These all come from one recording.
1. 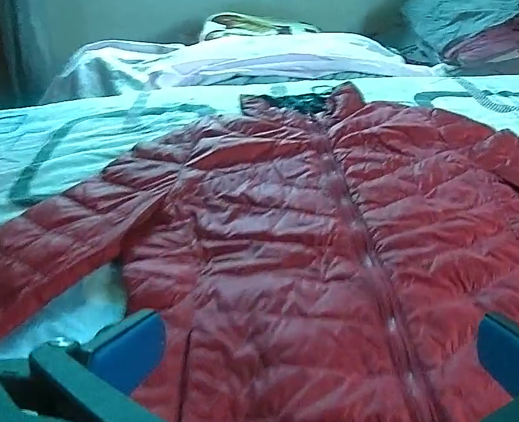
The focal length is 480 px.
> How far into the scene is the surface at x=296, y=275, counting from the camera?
Approx. 397 millimetres
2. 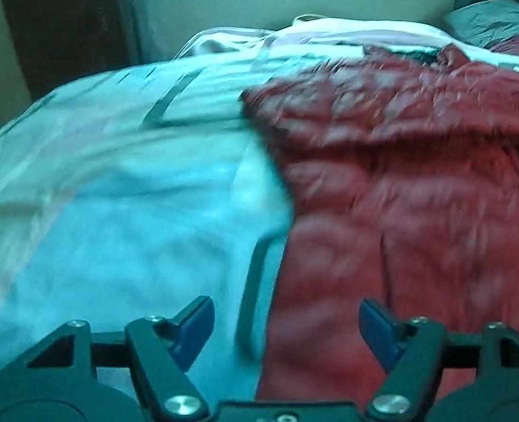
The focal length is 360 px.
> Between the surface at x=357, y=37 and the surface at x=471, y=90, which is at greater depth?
The surface at x=357, y=37
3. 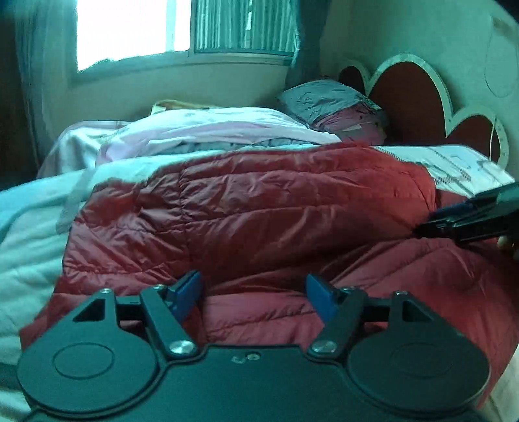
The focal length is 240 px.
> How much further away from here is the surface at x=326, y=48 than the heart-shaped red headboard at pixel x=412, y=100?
Approx. 342 millimetres
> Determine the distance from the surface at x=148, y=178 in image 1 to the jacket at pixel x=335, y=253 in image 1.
Approx. 229 millimetres
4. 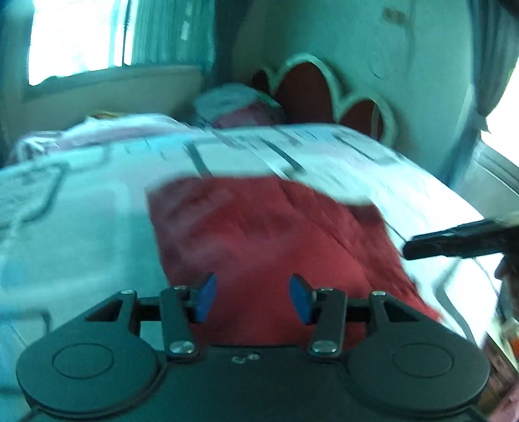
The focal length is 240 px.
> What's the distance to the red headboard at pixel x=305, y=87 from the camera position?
Approx. 1406 millimetres
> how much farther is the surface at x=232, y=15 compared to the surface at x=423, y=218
Approx. 938 millimetres
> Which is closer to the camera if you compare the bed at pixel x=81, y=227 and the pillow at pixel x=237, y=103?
The bed
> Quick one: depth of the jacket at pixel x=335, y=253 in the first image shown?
Approx. 416 millimetres
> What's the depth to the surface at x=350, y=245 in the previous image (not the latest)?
Approx. 188 millimetres
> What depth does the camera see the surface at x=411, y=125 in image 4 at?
Approx. 951 millimetres
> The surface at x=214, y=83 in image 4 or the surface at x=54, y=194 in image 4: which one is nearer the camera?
The surface at x=54, y=194 in image 4
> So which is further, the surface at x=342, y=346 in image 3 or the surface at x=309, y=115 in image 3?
The surface at x=309, y=115 in image 3
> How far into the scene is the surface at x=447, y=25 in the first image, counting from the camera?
Approx. 1506 millimetres
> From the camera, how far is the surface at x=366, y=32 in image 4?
Approx. 949 millimetres
